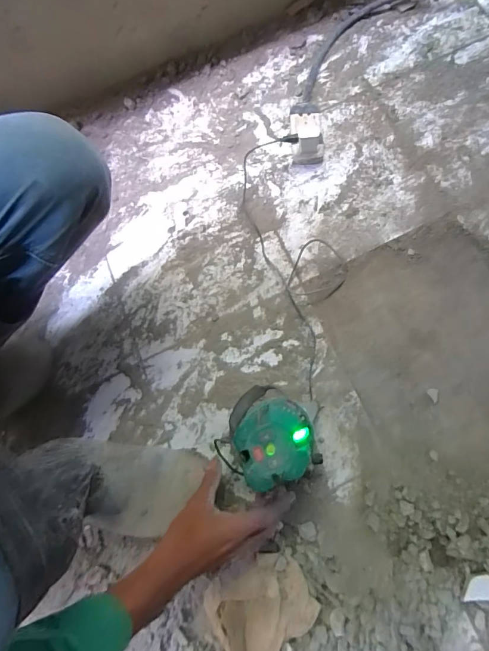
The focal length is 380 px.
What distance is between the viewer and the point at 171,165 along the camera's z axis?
0.729m

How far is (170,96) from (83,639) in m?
0.834

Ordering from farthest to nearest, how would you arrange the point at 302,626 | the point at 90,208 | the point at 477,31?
the point at 477,31, the point at 302,626, the point at 90,208

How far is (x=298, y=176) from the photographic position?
673mm

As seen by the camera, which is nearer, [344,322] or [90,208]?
[90,208]

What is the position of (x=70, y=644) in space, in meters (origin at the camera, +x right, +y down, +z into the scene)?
(-0.154, 0.281, 0.436)

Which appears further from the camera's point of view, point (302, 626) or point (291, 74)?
point (291, 74)

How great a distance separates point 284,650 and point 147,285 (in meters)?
0.559

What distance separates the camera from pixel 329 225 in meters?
0.654

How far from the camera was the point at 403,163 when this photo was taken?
25.38 inches

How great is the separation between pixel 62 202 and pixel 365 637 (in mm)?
651

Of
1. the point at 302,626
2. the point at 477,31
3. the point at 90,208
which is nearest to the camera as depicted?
the point at 90,208

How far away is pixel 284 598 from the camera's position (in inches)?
23.53

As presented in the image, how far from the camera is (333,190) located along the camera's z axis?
25.94 inches

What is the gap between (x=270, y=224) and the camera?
67.2 cm

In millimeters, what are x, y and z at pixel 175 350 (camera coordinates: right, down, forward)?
(-111, 29, 680)

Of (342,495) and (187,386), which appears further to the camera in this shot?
(187,386)

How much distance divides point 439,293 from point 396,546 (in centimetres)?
38.0

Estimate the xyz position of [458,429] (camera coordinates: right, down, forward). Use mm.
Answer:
(334, 150, 592)

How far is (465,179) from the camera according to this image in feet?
2.043

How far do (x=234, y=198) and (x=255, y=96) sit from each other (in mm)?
230

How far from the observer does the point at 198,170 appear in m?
0.717

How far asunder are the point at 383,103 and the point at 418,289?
0.385 metres
